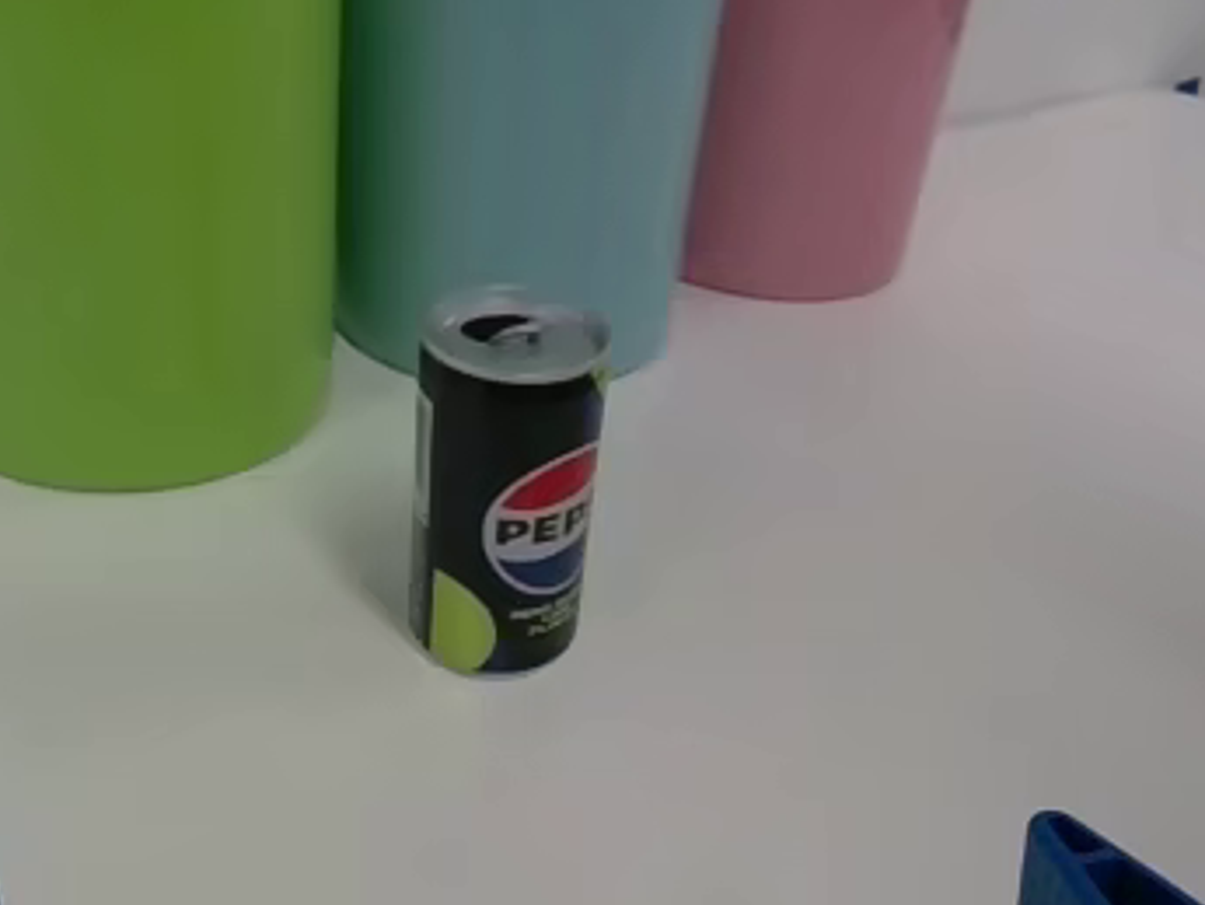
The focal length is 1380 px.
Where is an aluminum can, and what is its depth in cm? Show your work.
Pixel: (504, 483)
Edges: (503, 677), (513, 310)
Size in the image = sqrt((513 - 503)^2 + (677 - 310)^2) = 367 px
Actual size: about 10.8 cm
Distance = focal length * actual size / size in the image = 1380 * 10.8 / 367 = 40.6 cm
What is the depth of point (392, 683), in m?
0.402
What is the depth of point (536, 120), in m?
0.492
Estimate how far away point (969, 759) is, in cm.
38.5
